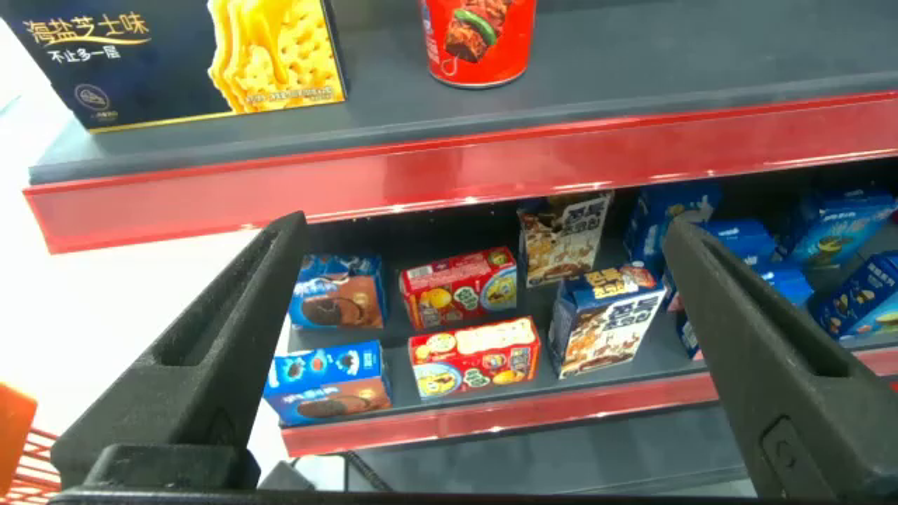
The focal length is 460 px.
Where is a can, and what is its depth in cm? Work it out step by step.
Location: (479, 30)
Endpoints: (425, 44), (529, 44)
Span in the image = 529 − 425 = 104 px
True span ≈ 6.4 cm
Depth = focal length × true span ÷ span in the image = 460 × 6.4 ÷ 104 = 28.3 cm
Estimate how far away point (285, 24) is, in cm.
25.0
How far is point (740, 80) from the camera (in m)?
0.285
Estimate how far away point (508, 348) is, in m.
0.517
